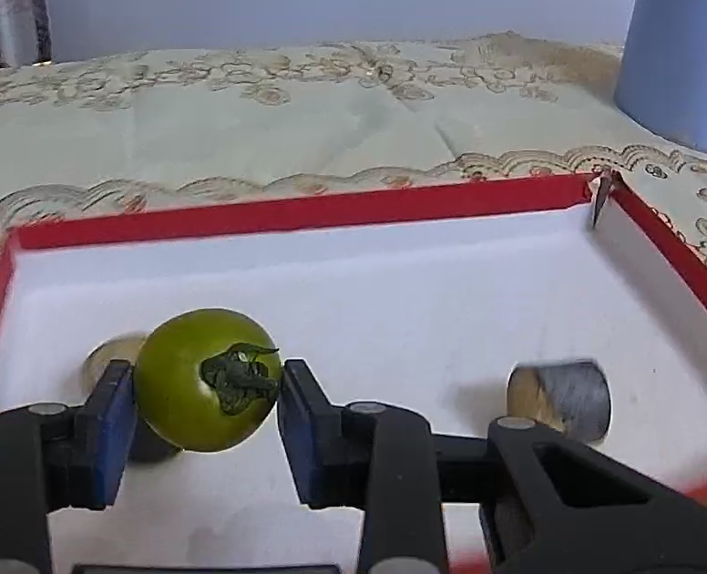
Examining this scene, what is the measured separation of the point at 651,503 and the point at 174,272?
26.5 centimetres

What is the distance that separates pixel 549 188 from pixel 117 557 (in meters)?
0.278

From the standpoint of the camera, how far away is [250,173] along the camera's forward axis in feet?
1.327

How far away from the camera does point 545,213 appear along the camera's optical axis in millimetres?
362

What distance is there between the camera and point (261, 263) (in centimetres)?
32.2

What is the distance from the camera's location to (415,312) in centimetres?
30.9

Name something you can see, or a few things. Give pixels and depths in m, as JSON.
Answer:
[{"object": "red tray", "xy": [304, 205], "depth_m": 0.319}, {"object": "green tomato", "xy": [209, 378], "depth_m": 0.136}]

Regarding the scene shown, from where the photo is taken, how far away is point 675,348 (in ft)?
0.998

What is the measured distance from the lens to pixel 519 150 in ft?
1.511

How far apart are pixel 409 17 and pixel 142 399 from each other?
107.0 centimetres

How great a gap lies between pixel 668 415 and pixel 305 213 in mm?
192

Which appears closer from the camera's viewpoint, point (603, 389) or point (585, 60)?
point (603, 389)

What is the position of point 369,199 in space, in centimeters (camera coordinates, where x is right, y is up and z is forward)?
(0.8, 4.2, 32.8)

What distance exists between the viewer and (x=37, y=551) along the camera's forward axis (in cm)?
6.3

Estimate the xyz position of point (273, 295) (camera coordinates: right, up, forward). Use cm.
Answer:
(-3.6, -0.4, 30.8)

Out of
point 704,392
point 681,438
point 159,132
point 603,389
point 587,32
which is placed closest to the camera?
point 603,389

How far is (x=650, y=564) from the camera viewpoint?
66 millimetres
